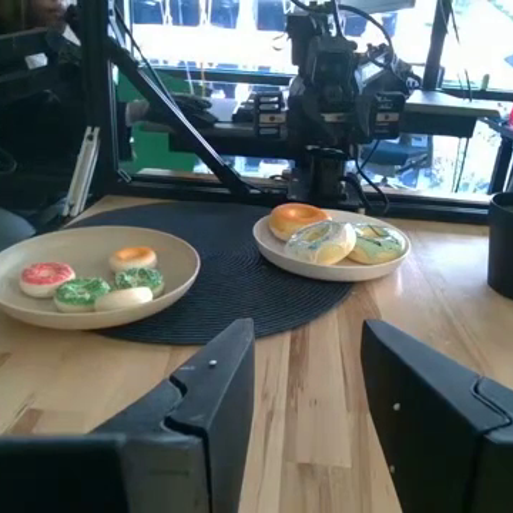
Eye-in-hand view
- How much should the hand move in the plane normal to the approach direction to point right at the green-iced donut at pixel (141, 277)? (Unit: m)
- left: 0.135 meters, down: 0.117 meters
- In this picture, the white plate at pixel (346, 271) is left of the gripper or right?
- right
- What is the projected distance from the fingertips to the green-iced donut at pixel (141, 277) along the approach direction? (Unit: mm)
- approx. 314 millimeters
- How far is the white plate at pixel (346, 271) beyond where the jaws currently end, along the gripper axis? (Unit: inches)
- approx. 14.4 inches
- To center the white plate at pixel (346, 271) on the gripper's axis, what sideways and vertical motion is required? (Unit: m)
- right: 0.070 meters, down: 0.132 meters
